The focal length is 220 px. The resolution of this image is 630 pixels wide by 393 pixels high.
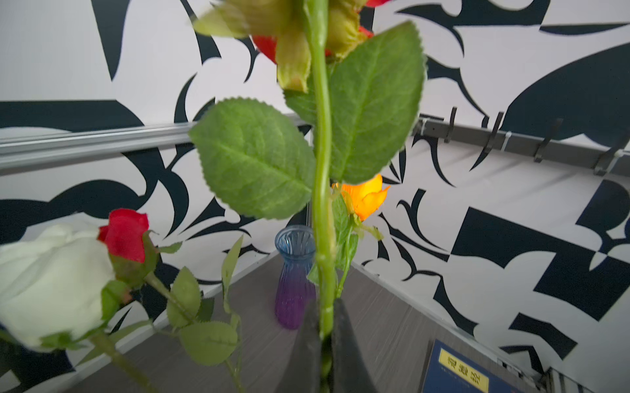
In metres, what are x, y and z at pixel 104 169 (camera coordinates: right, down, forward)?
(-0.383, -0.030, 0.383)

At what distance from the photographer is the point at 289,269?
0.481 meters

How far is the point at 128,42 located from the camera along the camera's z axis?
353 millimetres

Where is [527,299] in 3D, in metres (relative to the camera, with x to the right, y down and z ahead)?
(0.455, 0.234, 0.490)

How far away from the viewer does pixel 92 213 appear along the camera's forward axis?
0.390 metres

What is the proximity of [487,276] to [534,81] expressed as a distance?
0.403 metres

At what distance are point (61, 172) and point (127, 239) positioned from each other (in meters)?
0.296

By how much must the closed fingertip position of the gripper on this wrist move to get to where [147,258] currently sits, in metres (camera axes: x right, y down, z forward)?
(-0.155, 0.008, 0.101)

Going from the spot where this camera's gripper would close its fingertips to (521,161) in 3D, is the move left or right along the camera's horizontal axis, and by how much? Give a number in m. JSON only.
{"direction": "right", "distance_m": 0.394}

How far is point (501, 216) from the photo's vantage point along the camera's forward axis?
48.2cm

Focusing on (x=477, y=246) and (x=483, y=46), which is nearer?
(x=483, y=46)

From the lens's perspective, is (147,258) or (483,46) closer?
(147,258)

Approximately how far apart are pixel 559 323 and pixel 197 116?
86.8 centimetres

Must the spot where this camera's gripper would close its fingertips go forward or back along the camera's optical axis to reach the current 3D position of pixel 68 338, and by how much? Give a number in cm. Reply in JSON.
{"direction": "forward", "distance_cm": 2.2}

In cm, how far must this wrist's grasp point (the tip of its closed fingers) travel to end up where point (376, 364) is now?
50.6

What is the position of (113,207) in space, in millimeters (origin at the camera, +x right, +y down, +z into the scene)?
(-393, 34, 410)

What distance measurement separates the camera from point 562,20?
35.8 cm

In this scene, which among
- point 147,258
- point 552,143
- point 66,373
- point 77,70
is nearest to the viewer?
point 147,258

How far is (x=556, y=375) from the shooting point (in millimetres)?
484

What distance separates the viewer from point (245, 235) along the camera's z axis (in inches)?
26.41

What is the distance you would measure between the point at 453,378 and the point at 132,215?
0.617 m

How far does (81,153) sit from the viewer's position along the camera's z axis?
334 millimetres

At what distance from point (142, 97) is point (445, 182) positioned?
0.651 meters

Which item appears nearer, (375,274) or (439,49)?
(439,49)

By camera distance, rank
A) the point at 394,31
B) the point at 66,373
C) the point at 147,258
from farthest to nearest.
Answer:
the point at 66,373 > the point at 147,258 > the point at 394,31

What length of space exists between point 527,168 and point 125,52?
29.35 inches

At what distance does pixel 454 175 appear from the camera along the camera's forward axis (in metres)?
0.521
